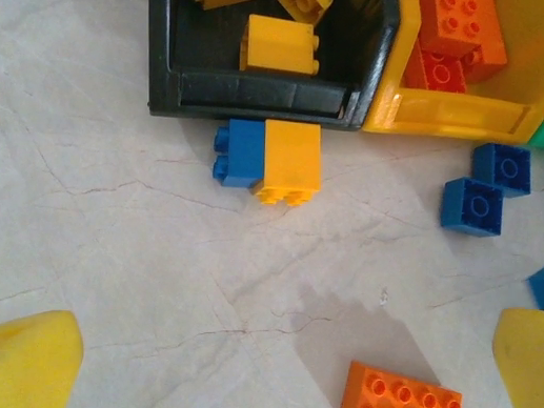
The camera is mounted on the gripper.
**If crop_x is updated from the blue brick at pixel (472, 201)'s center x to the orange brick at pixel (379, 398)'s center x, does the crop move toward the left or right?**
left

**If this image were displayed normally, would the orange brick at pixel (379, 398) show up on the left or right half?**
right

**Splitting the photo down the middle, which half would be wrong to throw away if the blue brick at pixel (472, 201) is needed, right or left?**
right

